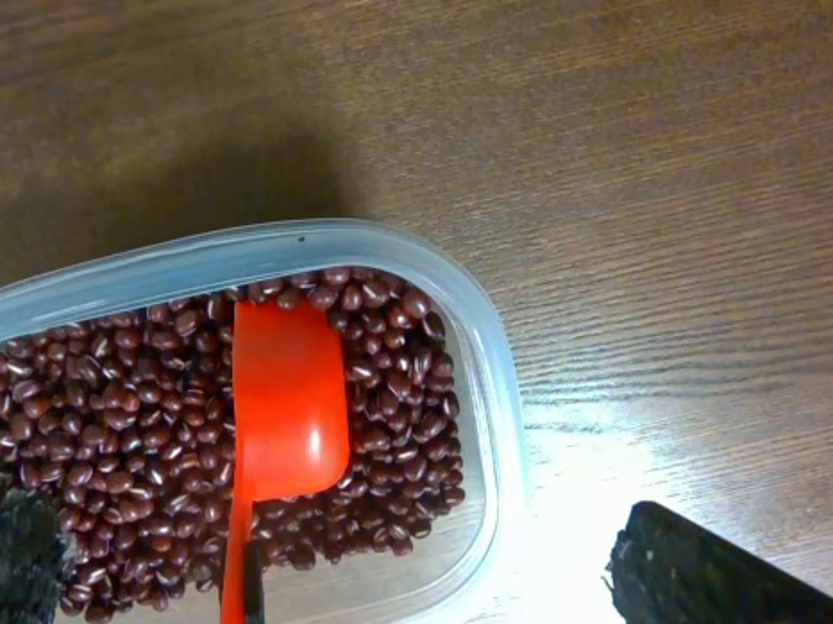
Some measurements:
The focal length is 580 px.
Looking through the wrist camera, on which side of the gripper would you not find the reddish-brown beans: left or right?
right

If the image were rotated by four quarter turns, would the reddish-brown beans sit on the left or right?
left

